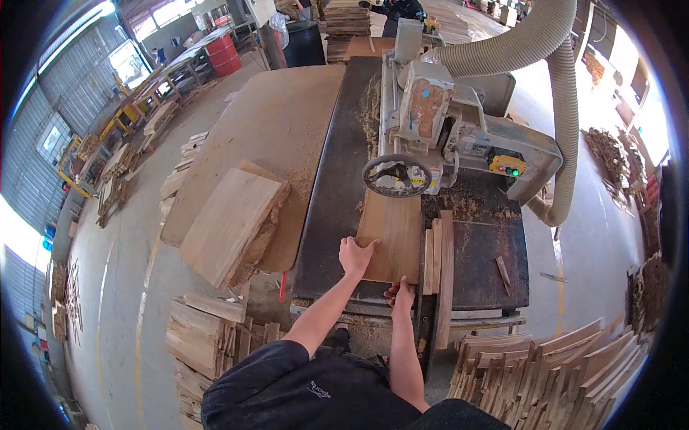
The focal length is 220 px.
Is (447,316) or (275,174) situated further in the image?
(275,174)

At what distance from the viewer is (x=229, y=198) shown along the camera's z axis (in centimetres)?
82.8

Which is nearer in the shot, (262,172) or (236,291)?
(262,172)

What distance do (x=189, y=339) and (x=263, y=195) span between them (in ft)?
3.67

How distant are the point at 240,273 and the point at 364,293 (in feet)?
1.44

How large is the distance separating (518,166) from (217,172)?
4.445 ft

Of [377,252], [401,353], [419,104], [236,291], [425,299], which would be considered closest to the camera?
[401,353]

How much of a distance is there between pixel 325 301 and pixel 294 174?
0.60 m

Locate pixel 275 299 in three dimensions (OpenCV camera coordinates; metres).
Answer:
(-0.465, 0.599, 1.458)

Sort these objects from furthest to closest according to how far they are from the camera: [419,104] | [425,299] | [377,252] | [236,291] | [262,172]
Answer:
[236,291] > [262,172] > [377,252] > [425,299] > [419,104]

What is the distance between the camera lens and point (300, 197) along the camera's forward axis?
34.11 inches

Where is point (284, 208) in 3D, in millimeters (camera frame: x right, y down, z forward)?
(-218, -29, 848)

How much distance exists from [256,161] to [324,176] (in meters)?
0.36

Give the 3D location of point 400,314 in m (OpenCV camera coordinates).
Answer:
(0.164, 0.269, 0.544)

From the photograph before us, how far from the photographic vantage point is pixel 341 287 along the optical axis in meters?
0.55

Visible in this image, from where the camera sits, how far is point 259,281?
1.53 m

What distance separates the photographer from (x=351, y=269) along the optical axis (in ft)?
2.04

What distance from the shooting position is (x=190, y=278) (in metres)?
1.57

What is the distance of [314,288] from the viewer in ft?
2.35

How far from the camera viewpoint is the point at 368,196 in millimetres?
784

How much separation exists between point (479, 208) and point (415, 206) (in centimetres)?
29.2

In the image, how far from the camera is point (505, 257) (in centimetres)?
65.3

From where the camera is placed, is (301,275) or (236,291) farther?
(236,291)
